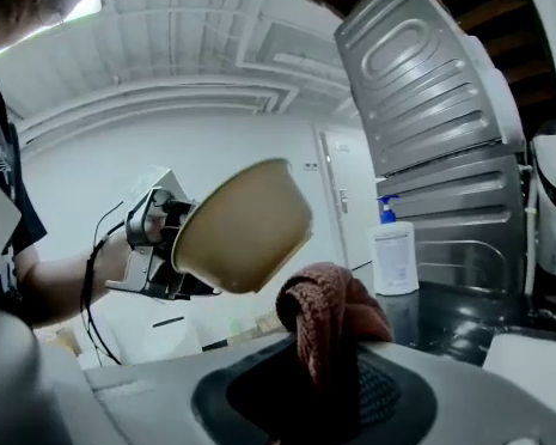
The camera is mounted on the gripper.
Query: Can the camera see the brown cloth right now?
Result: Yes.
Query: camera to the surface at [258, 113] distance pls
Result: 2.18 metres.
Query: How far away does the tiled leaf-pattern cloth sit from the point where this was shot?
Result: I'd need a view that shows the tiled leaf-pattern cloth, and this one doesn't.
